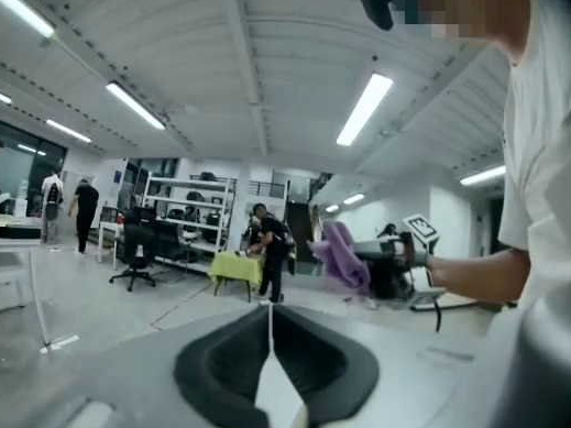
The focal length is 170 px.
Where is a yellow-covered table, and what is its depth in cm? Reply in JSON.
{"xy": [233, 267], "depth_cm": 239.2}
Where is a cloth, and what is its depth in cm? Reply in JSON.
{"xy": [341, 259], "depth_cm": 24.9}
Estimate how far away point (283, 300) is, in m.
2.570
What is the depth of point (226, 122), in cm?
280.5
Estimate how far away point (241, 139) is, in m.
3.363
